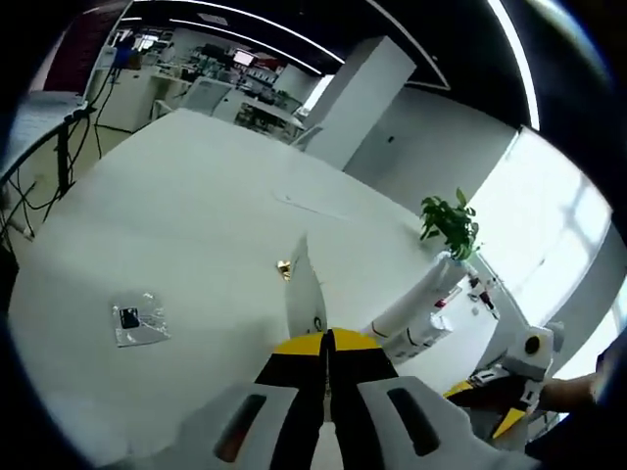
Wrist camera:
the table at <176, 235> distance from lens (meters): 0.258
closer to viewer the spot at pixel <435, 284> vs the spot at pixel <288, 68>: spot at pixel <435, 284>
range to the spot at pixel <430, 104> (meters): 2.575
